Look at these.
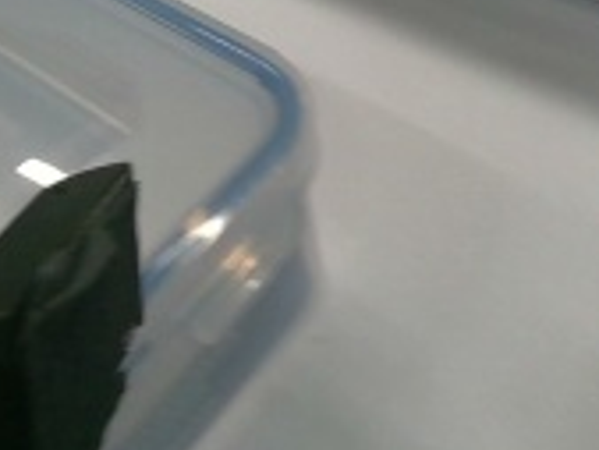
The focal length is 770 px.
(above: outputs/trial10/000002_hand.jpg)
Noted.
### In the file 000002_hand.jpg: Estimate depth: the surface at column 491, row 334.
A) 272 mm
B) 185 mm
B

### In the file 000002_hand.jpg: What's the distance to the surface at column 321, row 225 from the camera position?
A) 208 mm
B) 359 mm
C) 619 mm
A

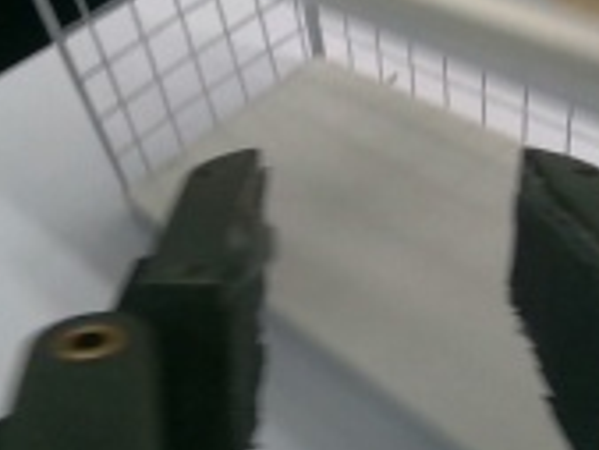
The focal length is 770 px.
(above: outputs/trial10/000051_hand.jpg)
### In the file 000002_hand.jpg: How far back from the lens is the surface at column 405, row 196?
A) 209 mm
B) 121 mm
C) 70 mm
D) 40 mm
A

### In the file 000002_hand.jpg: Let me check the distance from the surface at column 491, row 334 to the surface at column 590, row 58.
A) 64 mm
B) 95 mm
B

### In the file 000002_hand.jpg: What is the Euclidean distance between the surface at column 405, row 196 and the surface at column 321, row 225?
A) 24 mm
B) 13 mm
A

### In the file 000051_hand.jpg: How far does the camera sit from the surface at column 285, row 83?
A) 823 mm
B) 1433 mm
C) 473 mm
C

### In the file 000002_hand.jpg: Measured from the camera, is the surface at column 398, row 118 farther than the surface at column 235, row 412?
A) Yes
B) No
A

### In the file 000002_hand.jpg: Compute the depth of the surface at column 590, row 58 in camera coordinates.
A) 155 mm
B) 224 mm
B

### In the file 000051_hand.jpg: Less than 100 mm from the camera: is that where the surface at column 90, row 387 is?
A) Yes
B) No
A

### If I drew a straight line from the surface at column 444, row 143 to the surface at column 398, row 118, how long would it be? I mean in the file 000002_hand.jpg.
16 mm.

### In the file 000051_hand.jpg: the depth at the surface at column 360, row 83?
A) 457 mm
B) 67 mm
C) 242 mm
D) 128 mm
A

